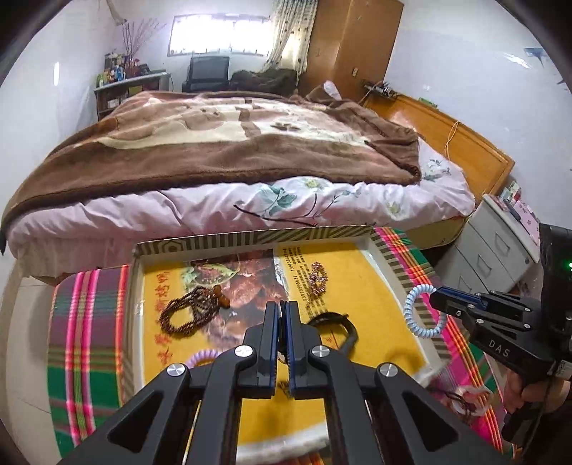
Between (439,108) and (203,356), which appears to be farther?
(439,108)

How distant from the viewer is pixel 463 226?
783mm

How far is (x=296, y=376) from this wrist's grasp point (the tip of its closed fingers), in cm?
6.4

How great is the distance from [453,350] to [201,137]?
0.84 metres

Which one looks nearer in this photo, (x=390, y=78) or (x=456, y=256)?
(x=456, y=256)

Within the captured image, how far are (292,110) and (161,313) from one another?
1411 millimetres

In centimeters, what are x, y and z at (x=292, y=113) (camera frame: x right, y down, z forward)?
(5.4, -80.3, 111.9)

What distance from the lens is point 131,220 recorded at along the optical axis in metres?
0.37

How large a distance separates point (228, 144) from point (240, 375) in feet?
2.23

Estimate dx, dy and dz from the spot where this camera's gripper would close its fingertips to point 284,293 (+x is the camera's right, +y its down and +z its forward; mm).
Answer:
(1, 14, 114)

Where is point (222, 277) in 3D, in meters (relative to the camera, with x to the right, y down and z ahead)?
(-0.070, 0.031, 0.245)

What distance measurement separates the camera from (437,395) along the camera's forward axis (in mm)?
174

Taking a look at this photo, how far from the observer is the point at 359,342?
0.716 ft

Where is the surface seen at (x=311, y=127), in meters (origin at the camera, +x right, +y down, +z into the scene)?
(0.141, -0.607, 0.963)

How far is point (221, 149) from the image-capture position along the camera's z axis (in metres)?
0.58

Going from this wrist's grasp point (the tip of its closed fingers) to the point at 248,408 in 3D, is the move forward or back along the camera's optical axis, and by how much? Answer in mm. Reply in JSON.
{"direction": "forward", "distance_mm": 25}

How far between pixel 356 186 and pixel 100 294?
2.052 ft

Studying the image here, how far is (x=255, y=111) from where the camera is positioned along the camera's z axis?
3.142 feet

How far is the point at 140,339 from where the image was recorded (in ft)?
0.57

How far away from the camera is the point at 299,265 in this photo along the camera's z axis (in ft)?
0.91

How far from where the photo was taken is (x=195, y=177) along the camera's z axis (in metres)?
0.45

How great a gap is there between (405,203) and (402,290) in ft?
1.58

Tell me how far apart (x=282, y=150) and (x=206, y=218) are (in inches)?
15.20

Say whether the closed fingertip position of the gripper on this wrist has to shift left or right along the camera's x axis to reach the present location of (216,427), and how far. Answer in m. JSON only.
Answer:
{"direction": "left", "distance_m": 0.017}

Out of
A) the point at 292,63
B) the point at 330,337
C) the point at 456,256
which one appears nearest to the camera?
the point at 330,337

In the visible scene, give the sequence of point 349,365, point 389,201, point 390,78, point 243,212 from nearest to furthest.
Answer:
point 349,365, point 243,212, point 389,201, point 390,78

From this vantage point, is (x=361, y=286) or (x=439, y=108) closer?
(x=361, y=286)
